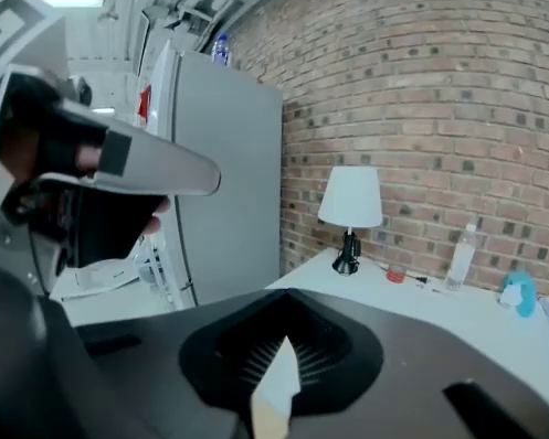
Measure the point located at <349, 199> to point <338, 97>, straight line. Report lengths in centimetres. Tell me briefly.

roughly 47.4cm

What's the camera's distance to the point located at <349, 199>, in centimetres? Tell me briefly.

Estimated at 45.0cm.

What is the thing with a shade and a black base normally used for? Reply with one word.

Lighting

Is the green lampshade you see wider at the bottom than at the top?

Yes, but the lampshade is white.

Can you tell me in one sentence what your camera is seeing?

A gripper is in the foreground of a room with a brick wall, a white counter holding a lamp and a clear bottle, and a tall grey fridge-like cabinet on the left.

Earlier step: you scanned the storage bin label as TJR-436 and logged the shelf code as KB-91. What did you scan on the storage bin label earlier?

TJR-436

